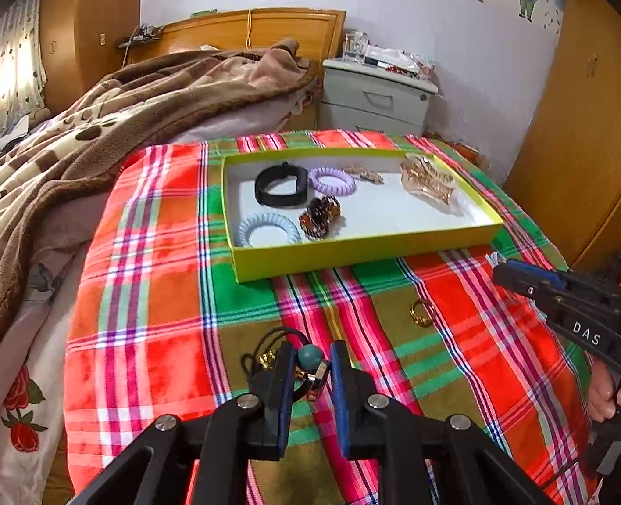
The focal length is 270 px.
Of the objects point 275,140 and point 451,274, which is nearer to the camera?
point 451,274

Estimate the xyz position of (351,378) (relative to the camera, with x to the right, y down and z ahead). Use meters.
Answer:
(0.014, 0.043, 0.084)

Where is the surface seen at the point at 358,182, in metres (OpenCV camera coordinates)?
(0.055, -0.081, 0.304)

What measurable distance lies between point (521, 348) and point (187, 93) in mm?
709

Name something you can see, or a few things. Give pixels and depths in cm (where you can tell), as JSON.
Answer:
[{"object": "tray", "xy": [359, 250], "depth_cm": 20.1}, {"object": "teal bead", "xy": [309, 357], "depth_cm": 10.5}, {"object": "black cord", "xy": [289, 335]}]

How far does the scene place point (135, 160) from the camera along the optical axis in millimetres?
309

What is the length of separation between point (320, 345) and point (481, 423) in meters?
0.128

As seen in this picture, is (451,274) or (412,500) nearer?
(412,500)

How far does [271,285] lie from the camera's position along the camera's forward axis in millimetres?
194

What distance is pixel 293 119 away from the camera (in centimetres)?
81.4

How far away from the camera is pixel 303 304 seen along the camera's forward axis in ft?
0.600

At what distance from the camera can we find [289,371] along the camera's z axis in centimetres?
8.8

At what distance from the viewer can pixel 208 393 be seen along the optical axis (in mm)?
132

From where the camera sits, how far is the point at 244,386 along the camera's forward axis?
13.9 centimetres

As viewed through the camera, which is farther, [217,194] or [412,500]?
[217,194]

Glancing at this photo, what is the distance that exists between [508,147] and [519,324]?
4.582 ft

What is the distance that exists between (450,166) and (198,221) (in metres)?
0.386

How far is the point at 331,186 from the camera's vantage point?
0.899ft
